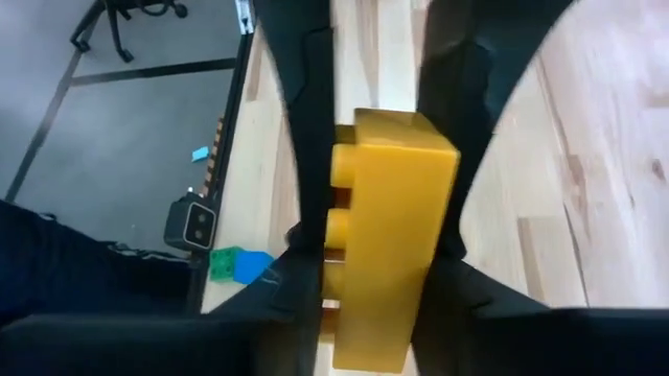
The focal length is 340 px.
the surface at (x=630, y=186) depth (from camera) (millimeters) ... 312
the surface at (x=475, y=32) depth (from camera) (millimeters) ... 67
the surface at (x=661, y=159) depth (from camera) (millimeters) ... 315
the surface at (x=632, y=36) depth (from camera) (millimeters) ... 372
